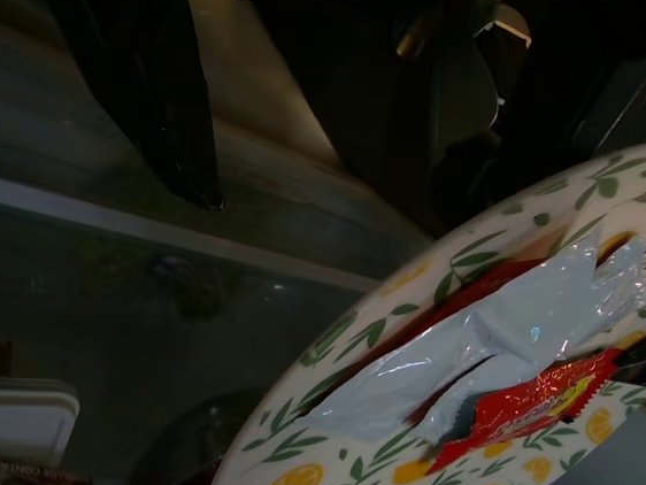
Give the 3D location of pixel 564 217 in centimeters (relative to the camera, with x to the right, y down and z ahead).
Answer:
(4.9, -0.5, 9.3)

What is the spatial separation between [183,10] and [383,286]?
0.062 meters

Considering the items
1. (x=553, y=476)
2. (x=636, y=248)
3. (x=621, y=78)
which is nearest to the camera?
(x=621, y=78)

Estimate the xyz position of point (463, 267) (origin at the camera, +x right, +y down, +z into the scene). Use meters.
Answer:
(0.029, 0.005, 0.095)

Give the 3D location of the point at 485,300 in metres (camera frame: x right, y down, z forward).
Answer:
(0.035, 0.013, 0.099)

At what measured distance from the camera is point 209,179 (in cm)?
10.5

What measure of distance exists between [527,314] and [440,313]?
2.6 cm

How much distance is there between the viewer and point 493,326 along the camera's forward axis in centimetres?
10.6

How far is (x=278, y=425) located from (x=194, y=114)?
0.239 feet

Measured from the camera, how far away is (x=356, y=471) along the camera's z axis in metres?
0.144

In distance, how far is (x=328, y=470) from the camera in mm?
134

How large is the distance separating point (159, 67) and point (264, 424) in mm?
78

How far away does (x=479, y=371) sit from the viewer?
119 mm

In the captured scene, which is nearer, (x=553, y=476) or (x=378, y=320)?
(x=378, y=320)

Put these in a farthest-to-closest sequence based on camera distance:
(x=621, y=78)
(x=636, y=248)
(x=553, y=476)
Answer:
1. (x=553, y=476)
2. (x=636, y=248)
3. (x=621, y=78)

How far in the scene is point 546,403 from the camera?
15.7 cm

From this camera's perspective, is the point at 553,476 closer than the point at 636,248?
No

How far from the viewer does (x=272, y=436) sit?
0.352 ft

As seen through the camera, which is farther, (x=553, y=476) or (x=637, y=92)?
(x=553, y=476)

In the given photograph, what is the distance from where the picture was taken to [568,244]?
0.100 meters

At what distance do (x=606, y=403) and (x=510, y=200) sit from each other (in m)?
0.177

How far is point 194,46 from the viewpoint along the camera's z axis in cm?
8.5
